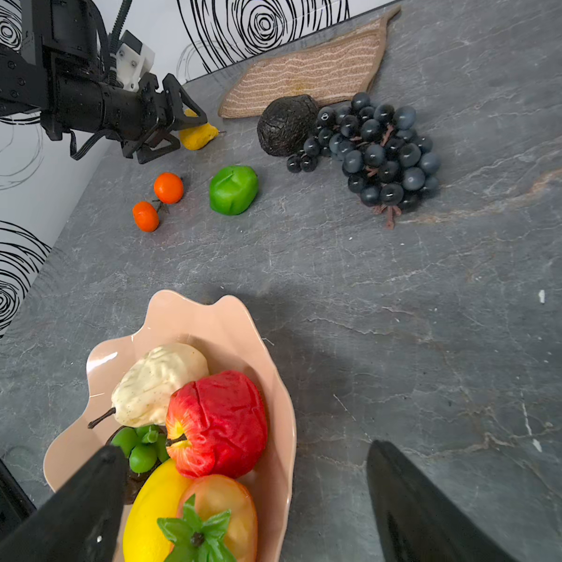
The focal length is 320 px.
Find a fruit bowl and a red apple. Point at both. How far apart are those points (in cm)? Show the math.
Fruit bowl: pixel (215, 328), depth ≈ 29.4 cm
Red apple: pixel (215, 410), depth ≈ 21.0 cm
Difference across the image ≈ 3.9 cm
Depth difference = 29.4 − 21.0 = 8.4 cm
Total distance = √(difference across the image² + depth difference²) = √(3.9² + 8.4²) = 9.3 cm
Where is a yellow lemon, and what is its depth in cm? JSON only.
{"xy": [159, 504], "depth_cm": 21.4}
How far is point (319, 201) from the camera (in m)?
0.346
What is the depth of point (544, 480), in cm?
17.7
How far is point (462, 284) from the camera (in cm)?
23.9
